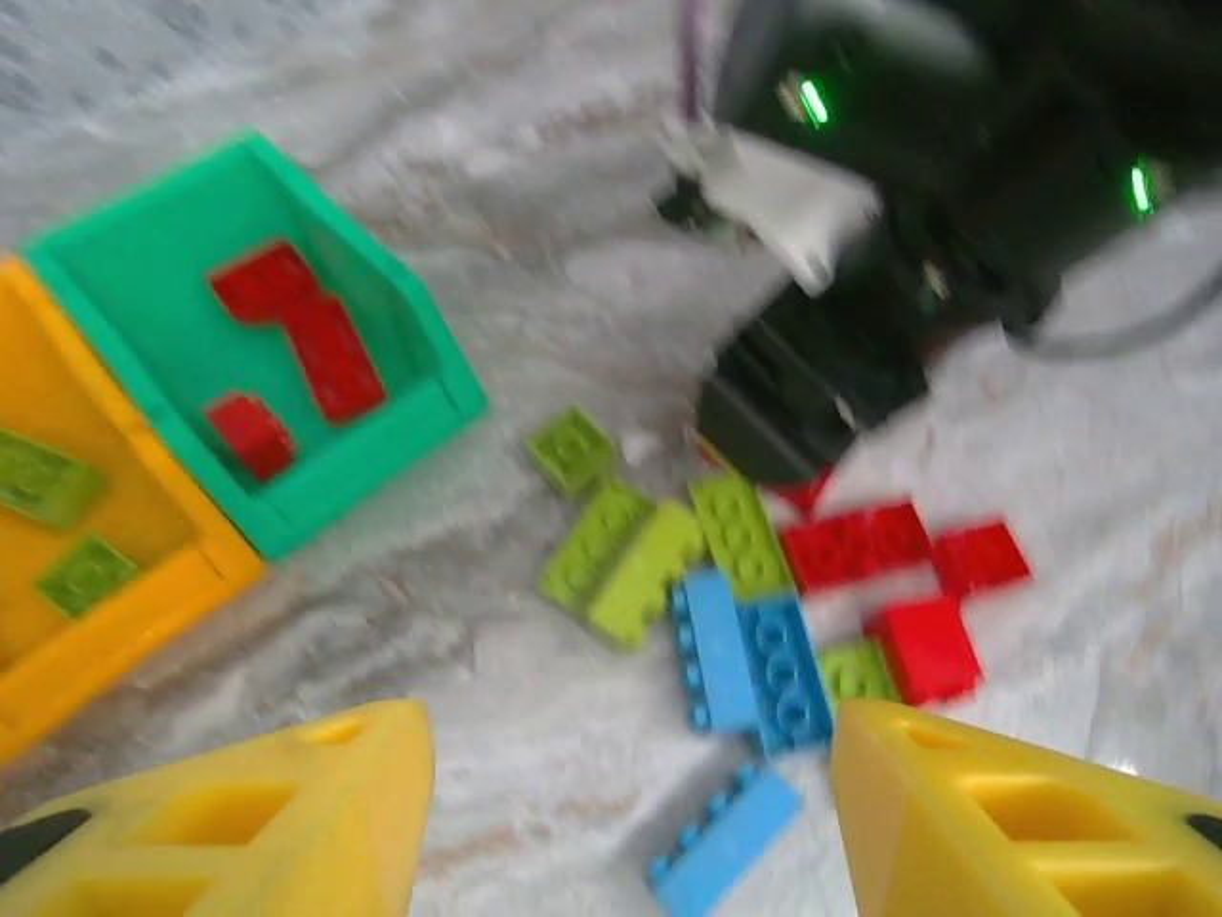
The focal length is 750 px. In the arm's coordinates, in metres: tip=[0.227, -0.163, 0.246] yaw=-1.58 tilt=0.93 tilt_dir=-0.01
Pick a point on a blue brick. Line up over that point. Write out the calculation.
Blue brick: at (715, 854)
Spot straight below the gripper: (626, 819)
Offset right in the image ~ 0.032 m
Offset up in the image ~ -0.013 m
Image right, in the arm's axes = (cos(yaw), sin(yaw)) = (cos(-1.58), sin(-1.58)) = (-0.009, -1.000)
Image up, in the arm's axes = (-sin(yaw), cos(yaw)) = (1.000, -0.009)
Move = offset right * image right + offset up * image up = 0.032 * (-0.009, -1.000) + (-0.013) * (1.000, -0.009) = (-0.013, -0.032) m
New position = tip + move = (0.227, -0.163) + (-0.013, -0.032) = (0.214, -0.195) m
Length of the move = sqrt((-0.013)**2 + (-0.032)**2) = 0.035 m
Lined up already (within 0.02 m)? 0.035 >= 0.02, so no
